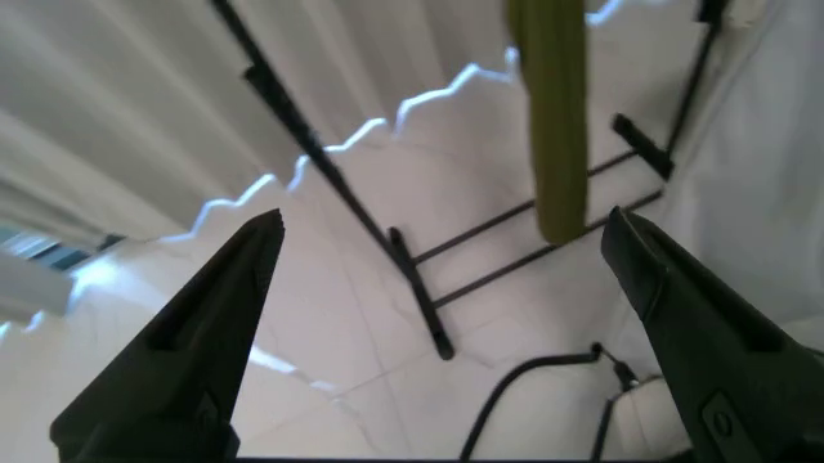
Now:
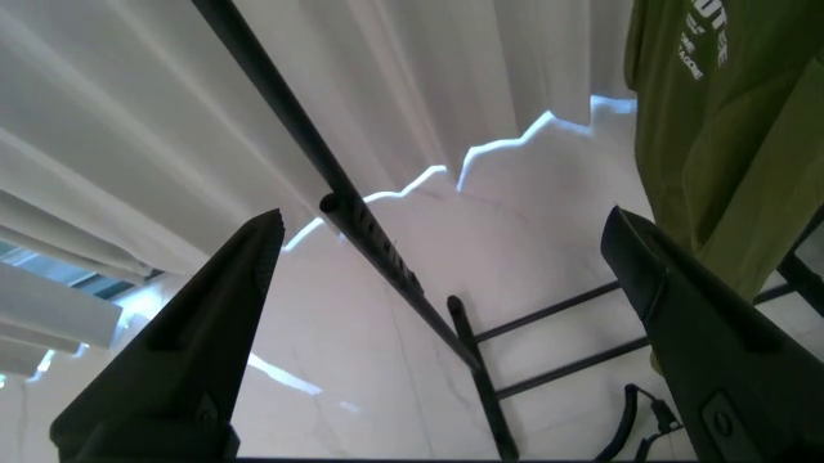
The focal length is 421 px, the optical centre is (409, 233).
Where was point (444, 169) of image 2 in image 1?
[383, 121]
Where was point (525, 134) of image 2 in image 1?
[453, 84]
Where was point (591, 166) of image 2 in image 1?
[510, 108]
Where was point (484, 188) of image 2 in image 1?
[418, 135]
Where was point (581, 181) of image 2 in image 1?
[502, 122]
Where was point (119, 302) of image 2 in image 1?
[75, 273]
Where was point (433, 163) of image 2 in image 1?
[371, 117]
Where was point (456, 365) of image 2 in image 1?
[398, 286]
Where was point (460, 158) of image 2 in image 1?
[394, 110]
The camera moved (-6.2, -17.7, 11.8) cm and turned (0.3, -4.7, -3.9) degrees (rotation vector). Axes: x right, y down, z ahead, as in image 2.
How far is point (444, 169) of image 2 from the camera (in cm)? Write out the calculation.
Match in image 1: (383, 121)
Lens distortion: small
With the camera's turn undone = (383, 121) rotated by (-0.3, 4.7, 3.9) degrees = (425, 123)
Parallax in y = 123 − 169 = -46 px
Pixels from centre = 123 − 233 = -110 px
Depth = (focal length × move down − pixels from centre × move ahead) / parallax = (421 × (-17.7) − (-110) × 11.8) / (-46) = (-7451.7 − (-1298)) / (-46) = -6153.7 / (-46) = 133.8 cm
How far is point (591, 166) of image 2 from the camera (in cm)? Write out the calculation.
Match in image 1: (510, 108)
Lens distortion: small
With the camera's turn undone = (510, 108) rotated by (-0.3, 4.7, 3.9) degrees = (556, 116)
Parallax in y = 116 − 166 = -50 px
Pixels from centre = 116 − 233 = -117 px
Depth = (focal length × move down − pixels from centre × move ahead) / parallax = (421 × (-17.7) − (-117) × 11.8) / (-50) = (-7451.7 − (-1380.6)) / (-50) = -6071.1 / (-50) = 121.4 cm
